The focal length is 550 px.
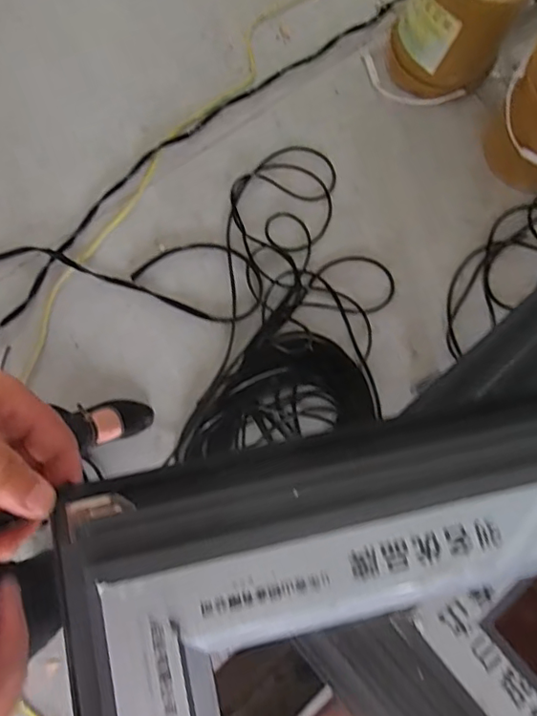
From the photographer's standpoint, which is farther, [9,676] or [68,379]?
[68,379]

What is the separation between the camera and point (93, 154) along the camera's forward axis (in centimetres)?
146.7

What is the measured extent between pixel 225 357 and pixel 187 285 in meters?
0.217

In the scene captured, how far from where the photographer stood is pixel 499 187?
1.534 meters

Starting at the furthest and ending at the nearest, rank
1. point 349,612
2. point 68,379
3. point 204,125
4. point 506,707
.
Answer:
point 204,125, point 68,379, point 506,707, point 349,612

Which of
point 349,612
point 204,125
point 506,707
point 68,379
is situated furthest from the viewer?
point 204,125

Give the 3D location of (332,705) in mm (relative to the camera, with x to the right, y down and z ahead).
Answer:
(60, 338, 572)

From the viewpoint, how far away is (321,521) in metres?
0.218

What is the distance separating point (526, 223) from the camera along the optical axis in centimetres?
150.1

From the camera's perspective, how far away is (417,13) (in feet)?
4.367

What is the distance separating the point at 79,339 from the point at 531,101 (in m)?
1.227

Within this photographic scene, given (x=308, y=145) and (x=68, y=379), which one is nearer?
(x=68, y=379)

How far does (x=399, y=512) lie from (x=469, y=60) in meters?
1.505

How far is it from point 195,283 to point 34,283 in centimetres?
41.5

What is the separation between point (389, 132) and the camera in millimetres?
1552

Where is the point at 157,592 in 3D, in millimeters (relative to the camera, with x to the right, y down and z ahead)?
(-42, 85, 207)

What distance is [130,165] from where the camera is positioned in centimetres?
144.5

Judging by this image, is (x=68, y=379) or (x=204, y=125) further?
(x=204, y=125)

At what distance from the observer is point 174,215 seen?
143.2cm

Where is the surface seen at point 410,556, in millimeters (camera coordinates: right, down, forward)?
(53, 74, 218)

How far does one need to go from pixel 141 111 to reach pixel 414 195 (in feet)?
2.637

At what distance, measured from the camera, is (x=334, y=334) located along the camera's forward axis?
1397 mm

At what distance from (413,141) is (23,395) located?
154.2cm
